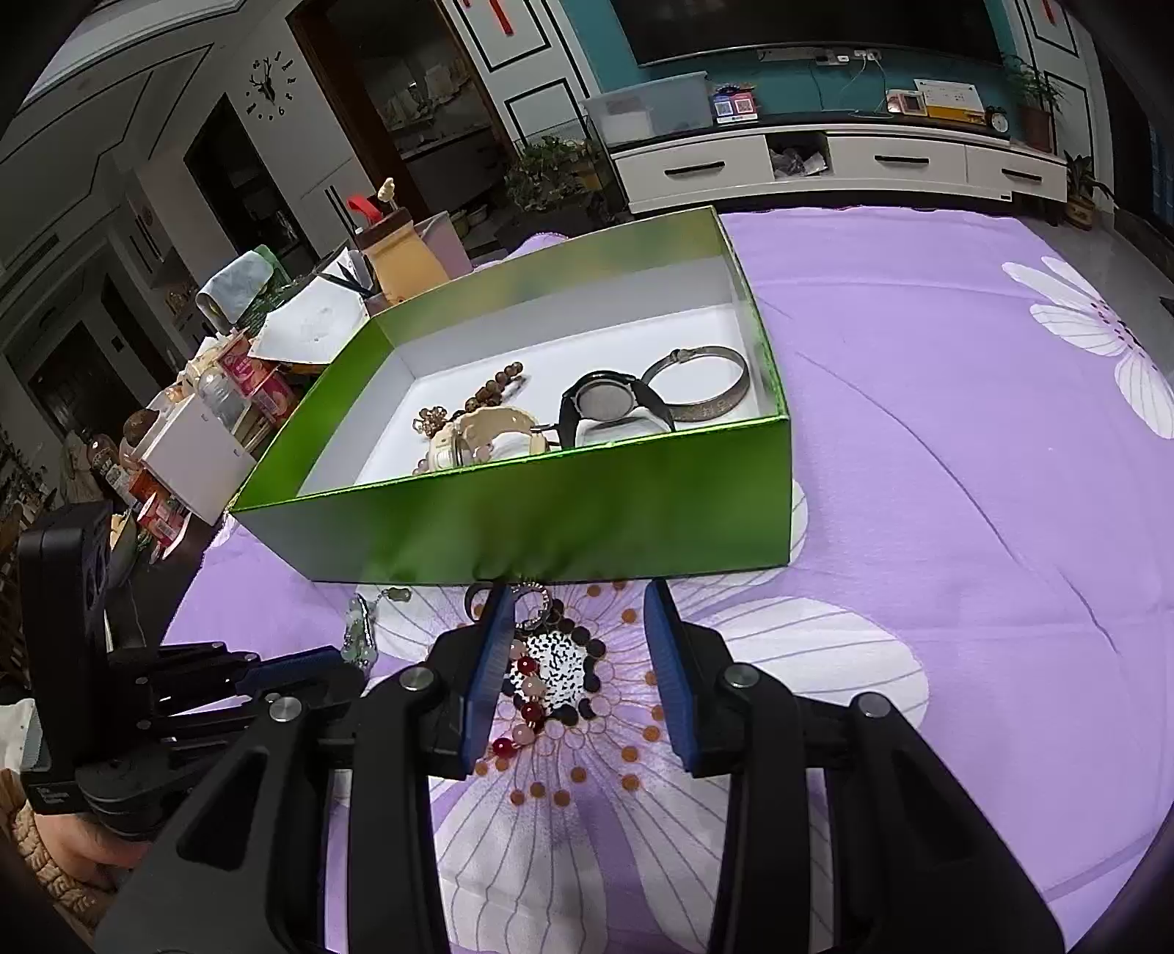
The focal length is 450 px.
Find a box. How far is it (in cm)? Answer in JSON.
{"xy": [650, 501], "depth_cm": 13.4}
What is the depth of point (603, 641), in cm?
16.1
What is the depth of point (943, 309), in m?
0.21
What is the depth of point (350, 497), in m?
0.16
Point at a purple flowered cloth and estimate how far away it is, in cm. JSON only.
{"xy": [588, 826], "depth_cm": 11.5}
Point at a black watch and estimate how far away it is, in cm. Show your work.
Pixel: (601, 395)
Edge pixels: (560, 413), (659, 396)
Size in pixels = √((659 - 560)² + (413 - 396)²) = 100 px
Physical size ≈ 4.9 cm
Distance from the camera = focal length · physical size / size in pixels = 450 · 4.9 / 100 = 22.1 cm
